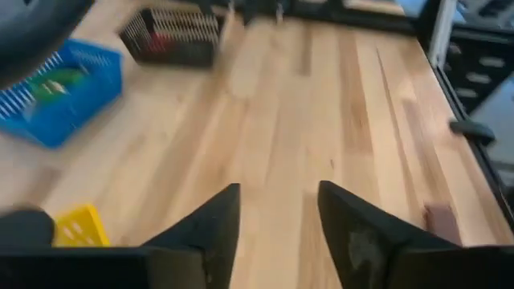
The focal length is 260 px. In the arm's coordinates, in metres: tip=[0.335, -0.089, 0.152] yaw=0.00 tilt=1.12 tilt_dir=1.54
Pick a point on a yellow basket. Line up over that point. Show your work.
Yellow basket: at (81, 232)
Where the gripper would land: below the image
Gap right in the image ~ -0.144 m
Gap up in the image ~ 0.030 m
Image right, in the arm's axes = (cos(yaw), sin(yaw)) = (cos(0.00), sin(0.00)) = (1.000, 0.000)
Image up, in the arm's axes = (-sin(yaw), cos(yaw)) = (0.000, 1.000)
Move = gap right * image right + gap up * image up = -0.144 * (1.000, 0.000) + 0.030 * (0.000, 1.000) = (-0.144, 0.030) m
Goal = tip + move = (0.335, -0.089) + (-0.144, 0.030) = (0.191, -0.059) m
Length of the move = sqrt((-0.144)**2 + 0.030**2) = 0.147 m
Lined up before moving (within 0.02 m)? 0.147 >= 0.02, so no
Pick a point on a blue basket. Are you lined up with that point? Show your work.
Blue basket: at (61, 116)
Where the gripper would land: below the image
Gap right in the image ~ -0.227 m
Gap up in the image ~ 0.163 m
Image right, in the arm's axes = (cos(yaw), sin(yaw)) = (cos(0.00), sin(0.00)) = (1.000, 0.000)
Image up, in the arm's axes = (-sin(yaw), cos(yaw)) = (0.000, 1.000)
Move = gap right * image right + gap up * image up = -0.227 * (1.000, 0.000) + 0.163 * (0.000, 1.000) = (-0.227, 0.163) m
Goal = tip + move = (0.335, -0.089) + (-0.227, 0.163) = (0.108, 0.074) m
Length of the move = sqrt((-0.227)**2 + 0.163**2) = 0.279 m
Lined up (within 0.02 m)? 0.279 >= 0.02, so no
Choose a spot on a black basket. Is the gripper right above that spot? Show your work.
Black basket: at (191, 35)
Where the gripper would land: below the image
Gap right in the image ~ -0.127 m
Gap up in the image ~ 0.411 m
Image right, in the arm's axes = (cos(yaw), sin(yaw)) = (cos(0.00), sin(0.00)) = (1.000, 0.000)
Image up, in the arm's axes = (-sin(yaw), cos(yaw)) = (0.000, 1.000)
Move = gap right * image right + gap up * image up = -0.127 * (1.000, 0.000) + 0.411 * (0.000, 1.000) = (-0.127, 0.411) m
Goal = tip + move = (0.335, -0.089) + (-0.127, 0.411) = (0.208, 0.322) m
Length of the move = sqrt((-0.127)**2 + 0.411**2) = 0.430 m
Lined up (within 0.02 m)? 0.430 >= 0.02, so no
